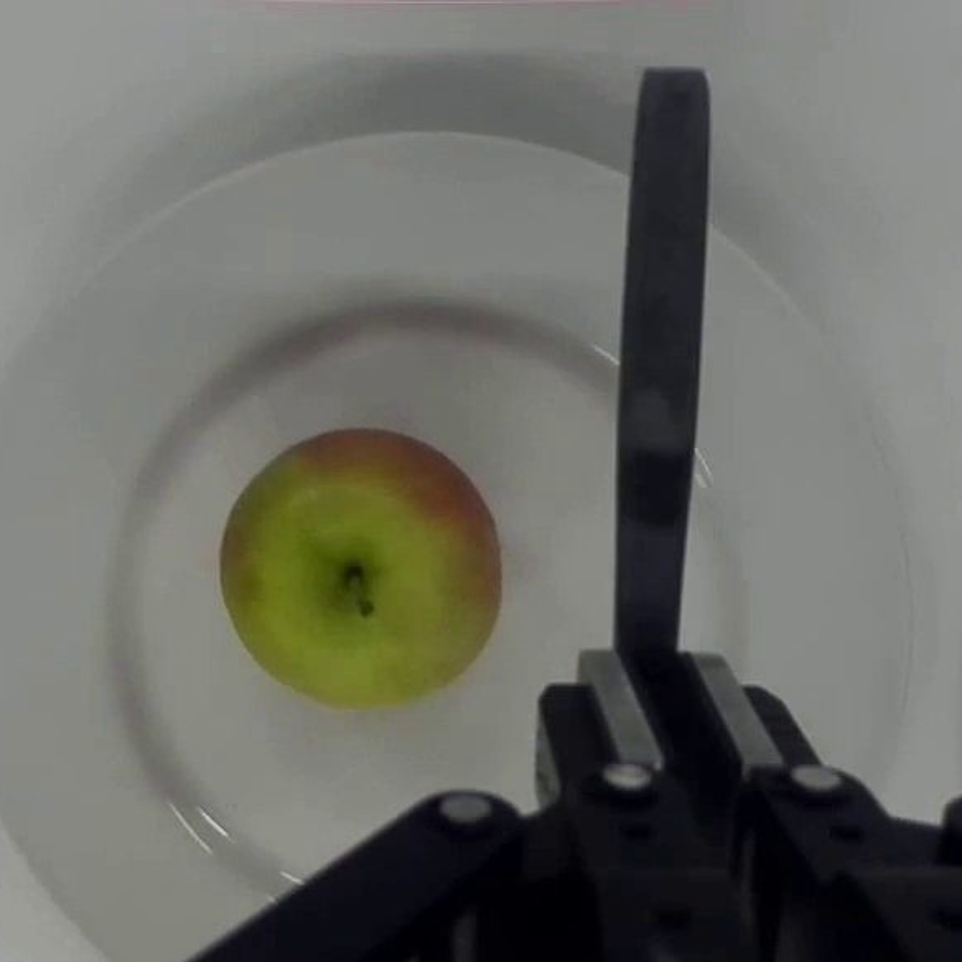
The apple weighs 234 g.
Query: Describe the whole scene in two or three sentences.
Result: A green and red apple sits stem-up on a white plate, seen from above on a pale surface. A black gripper reaches in from the bottom, holding a long, dark, narrow object upright in the picture to the right of the apple.
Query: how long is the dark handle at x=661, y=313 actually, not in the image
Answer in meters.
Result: 0.084
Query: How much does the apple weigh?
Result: 234 g
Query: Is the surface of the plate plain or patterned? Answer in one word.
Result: Plain
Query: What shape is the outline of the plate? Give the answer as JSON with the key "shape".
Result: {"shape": "round"}
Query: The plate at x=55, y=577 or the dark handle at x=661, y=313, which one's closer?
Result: dark handle
